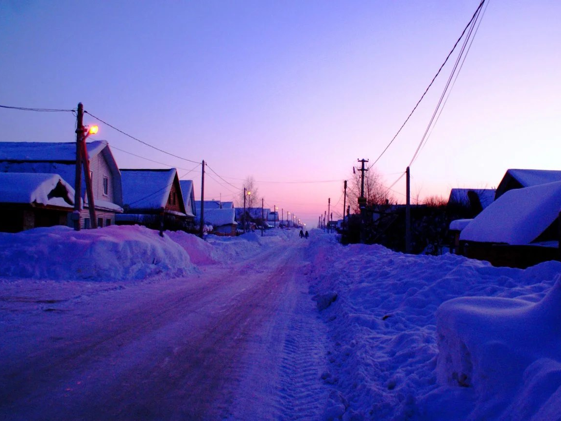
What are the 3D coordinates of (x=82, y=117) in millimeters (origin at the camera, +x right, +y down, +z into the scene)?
(-8444, -3959, 17649)

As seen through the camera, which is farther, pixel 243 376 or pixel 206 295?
pixel 206 295

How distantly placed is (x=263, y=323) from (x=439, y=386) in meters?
4.95

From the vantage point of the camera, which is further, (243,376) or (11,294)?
(11,294)

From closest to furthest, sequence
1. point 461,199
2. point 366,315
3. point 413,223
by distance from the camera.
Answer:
point 366,315 < point 413,223 < point 461,199

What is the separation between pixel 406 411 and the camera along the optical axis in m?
3.89

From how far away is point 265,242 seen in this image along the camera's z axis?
4752cm

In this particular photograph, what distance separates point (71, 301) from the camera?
9.82 meters

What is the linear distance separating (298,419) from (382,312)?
4434 mm

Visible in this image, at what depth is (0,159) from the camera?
2713cm

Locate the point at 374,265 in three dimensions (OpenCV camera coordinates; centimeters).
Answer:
(325, 189, 1438)

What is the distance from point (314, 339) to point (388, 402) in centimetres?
357

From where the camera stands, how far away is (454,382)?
388 centimetres

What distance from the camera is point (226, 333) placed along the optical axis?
299 inches

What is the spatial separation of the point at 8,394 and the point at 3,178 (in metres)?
21.2

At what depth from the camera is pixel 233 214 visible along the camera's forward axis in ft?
224

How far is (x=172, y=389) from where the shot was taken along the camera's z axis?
16.1 ft

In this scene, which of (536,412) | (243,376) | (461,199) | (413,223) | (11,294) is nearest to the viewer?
(536,412)

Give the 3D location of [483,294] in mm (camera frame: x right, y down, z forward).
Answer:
(3560, 1483, 7328)

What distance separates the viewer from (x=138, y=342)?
22.0 ft

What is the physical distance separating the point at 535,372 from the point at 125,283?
1239 centimetres

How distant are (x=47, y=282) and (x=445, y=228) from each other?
2425cm

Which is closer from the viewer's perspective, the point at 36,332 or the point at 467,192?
the point at 36,332
